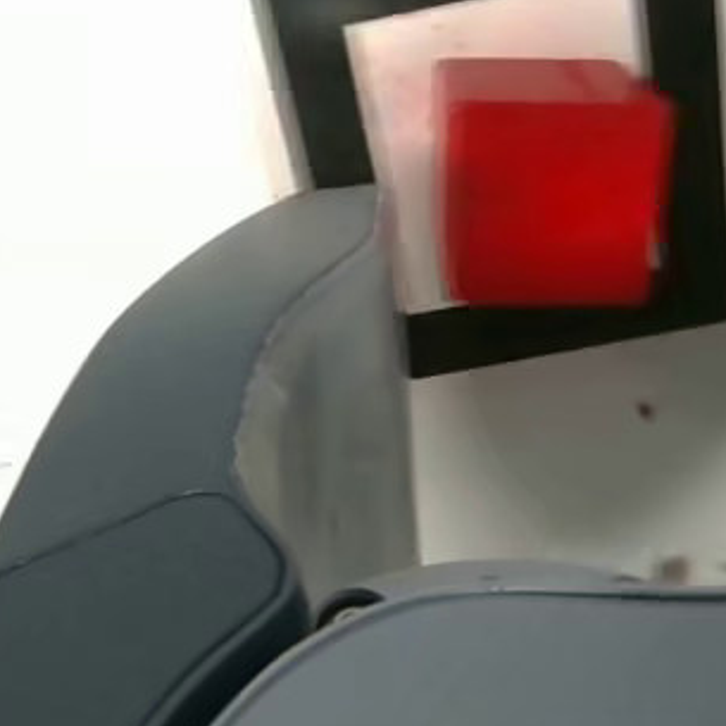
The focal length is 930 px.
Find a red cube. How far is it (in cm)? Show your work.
Position in the image: (553, 144)
Opposite edges: (441, 183), (665, 183)
Size in pixels = 665 - 441 = 224 px
Actual size ~ 4.2 cm
Depth = focal length * actual size / size in pixels = 930 * 4.2 / 224 = 17.4 cm
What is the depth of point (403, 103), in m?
0.21
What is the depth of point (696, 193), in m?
0.22
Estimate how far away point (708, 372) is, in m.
0.23
